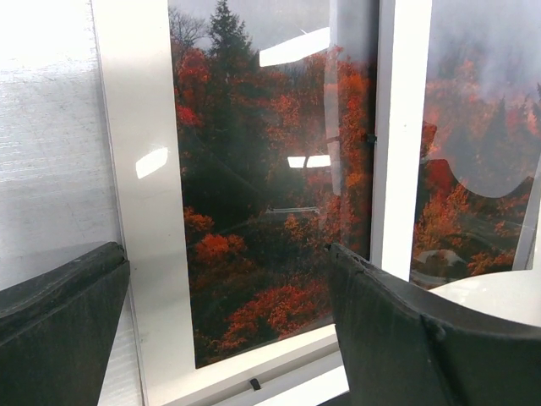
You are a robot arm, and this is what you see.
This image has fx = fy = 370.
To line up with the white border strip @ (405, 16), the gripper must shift right.
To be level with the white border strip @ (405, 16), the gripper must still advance 8.0 centimeters.
